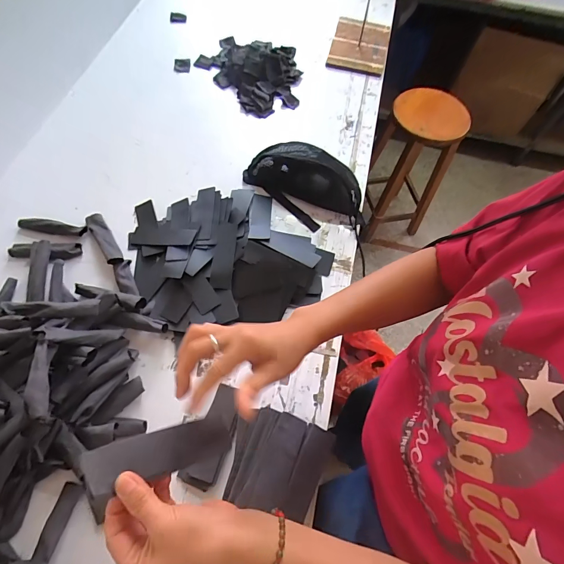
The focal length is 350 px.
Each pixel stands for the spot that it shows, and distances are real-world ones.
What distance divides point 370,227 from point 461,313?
51.01 inches

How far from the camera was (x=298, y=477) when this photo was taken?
0.542 meters

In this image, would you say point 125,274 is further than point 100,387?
Yes

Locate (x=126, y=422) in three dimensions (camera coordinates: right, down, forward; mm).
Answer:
(-269, 244, 598)

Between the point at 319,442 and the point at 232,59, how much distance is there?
1060 millimetres

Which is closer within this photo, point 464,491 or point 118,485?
point 464,491

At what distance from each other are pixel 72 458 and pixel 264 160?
0.721m

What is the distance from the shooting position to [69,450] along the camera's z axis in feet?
1.795

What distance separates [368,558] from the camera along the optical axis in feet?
1.058

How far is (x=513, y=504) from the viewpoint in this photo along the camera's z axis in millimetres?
228

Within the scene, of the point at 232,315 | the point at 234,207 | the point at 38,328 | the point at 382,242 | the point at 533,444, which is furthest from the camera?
the point at 382,242

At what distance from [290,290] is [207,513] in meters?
0.475

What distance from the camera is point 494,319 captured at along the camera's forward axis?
0.951ft

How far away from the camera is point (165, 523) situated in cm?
28.3

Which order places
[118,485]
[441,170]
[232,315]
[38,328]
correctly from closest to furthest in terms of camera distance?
[118,485]
[38,328]
[232,315]
[441,170]

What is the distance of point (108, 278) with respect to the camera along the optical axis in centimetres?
76.5

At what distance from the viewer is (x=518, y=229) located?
1.044 feet

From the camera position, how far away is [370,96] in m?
1.071

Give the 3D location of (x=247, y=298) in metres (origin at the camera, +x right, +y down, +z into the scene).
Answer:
(-0.072, 0.034, 0.715)

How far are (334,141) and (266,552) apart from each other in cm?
95.5

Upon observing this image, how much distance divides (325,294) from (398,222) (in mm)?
1153

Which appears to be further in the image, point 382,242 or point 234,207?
point 382,242

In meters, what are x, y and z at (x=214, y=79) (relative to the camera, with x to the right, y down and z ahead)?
(-0.202, -0.605, 1.031)
